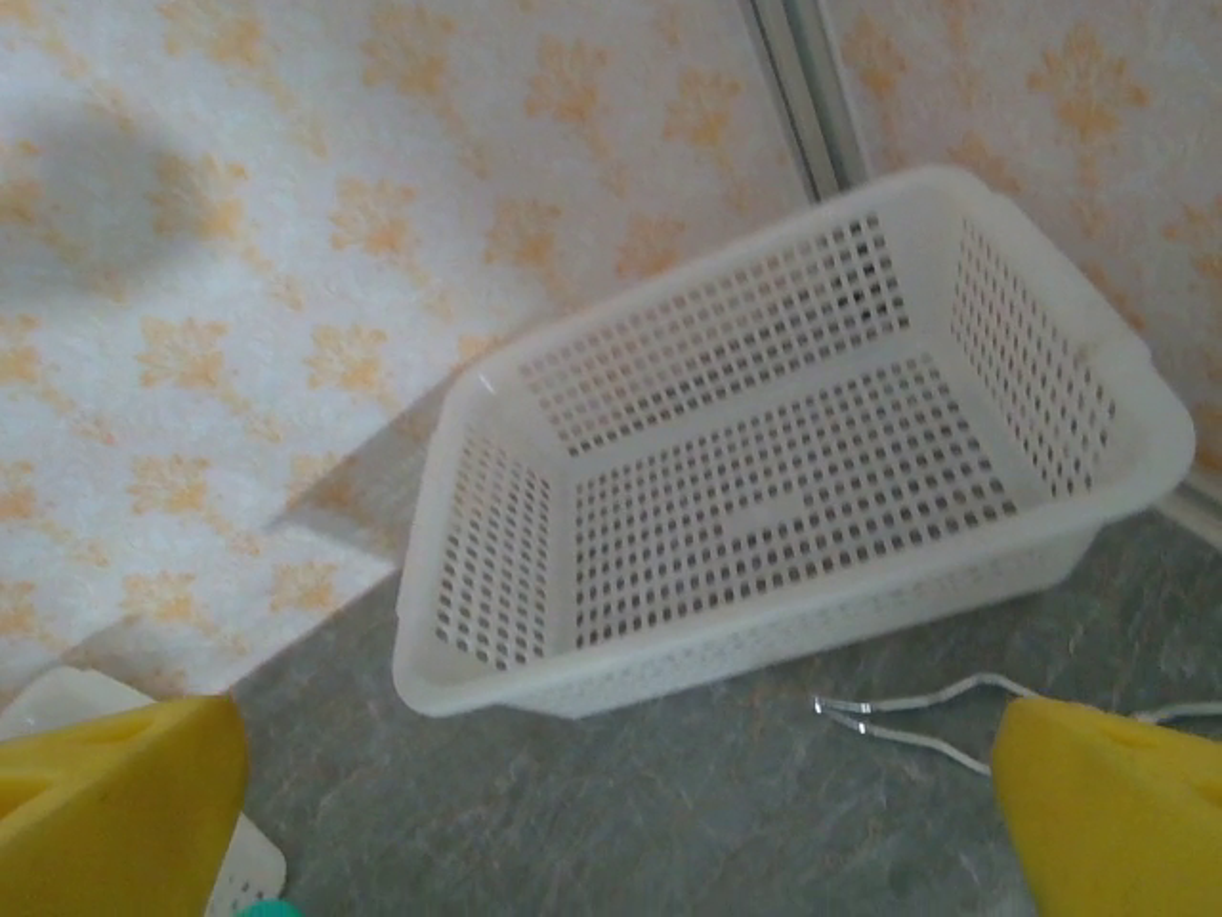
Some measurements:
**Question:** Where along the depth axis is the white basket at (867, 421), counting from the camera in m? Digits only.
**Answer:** 0.463

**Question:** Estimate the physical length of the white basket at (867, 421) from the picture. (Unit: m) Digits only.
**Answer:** 0.350

